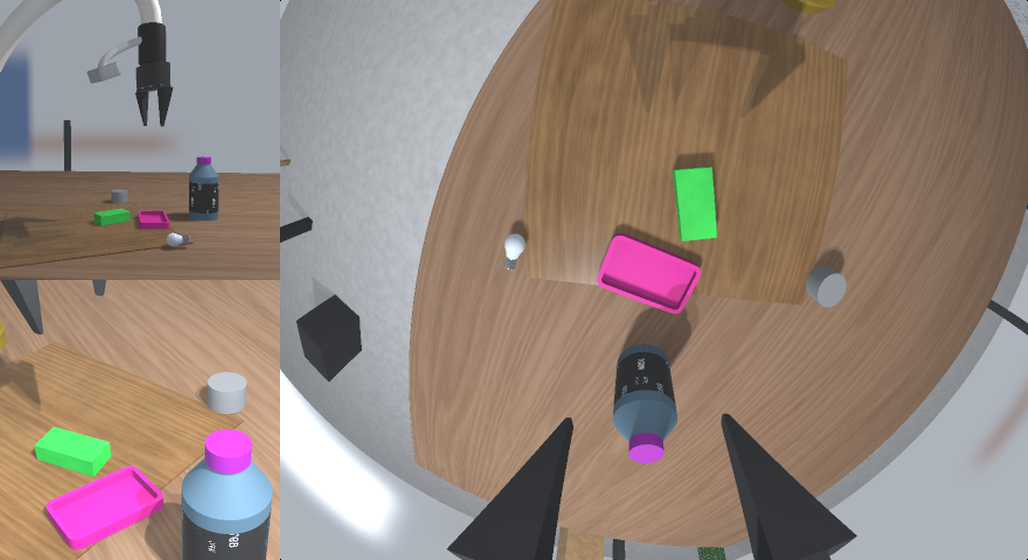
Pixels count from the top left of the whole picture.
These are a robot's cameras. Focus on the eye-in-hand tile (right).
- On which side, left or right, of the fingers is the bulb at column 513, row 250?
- left
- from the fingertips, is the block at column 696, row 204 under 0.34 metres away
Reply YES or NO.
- YES
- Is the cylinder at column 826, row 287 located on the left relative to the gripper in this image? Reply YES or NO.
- NO
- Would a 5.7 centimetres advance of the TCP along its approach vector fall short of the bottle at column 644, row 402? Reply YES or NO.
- YES
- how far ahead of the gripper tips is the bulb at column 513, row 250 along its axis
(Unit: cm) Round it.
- 17 centimetres
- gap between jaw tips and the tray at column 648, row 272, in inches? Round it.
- 7 inches
